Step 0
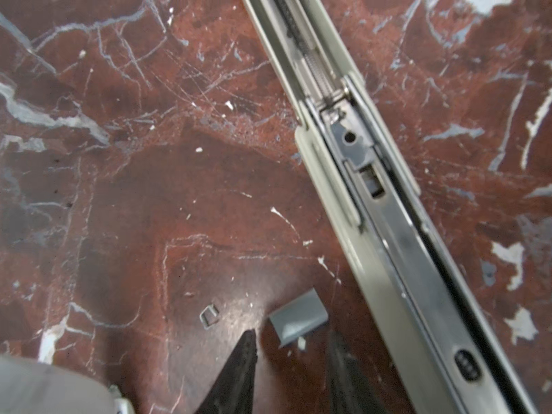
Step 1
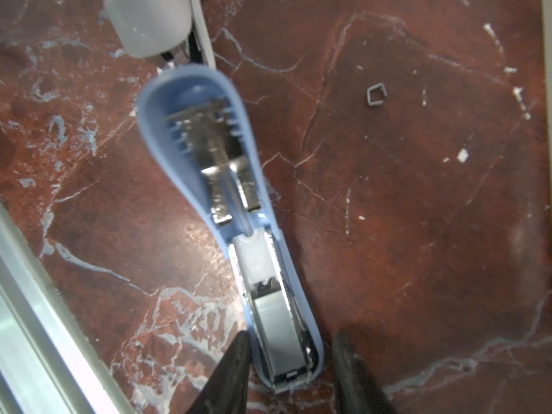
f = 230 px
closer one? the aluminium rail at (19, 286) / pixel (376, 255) pixel (376, 255)
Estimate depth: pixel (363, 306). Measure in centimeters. 9.6 cm
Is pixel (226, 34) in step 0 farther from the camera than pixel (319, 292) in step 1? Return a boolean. true
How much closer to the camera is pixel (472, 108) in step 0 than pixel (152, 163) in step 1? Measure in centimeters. 2.8 cm
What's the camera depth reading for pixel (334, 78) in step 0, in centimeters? 8.0 cm
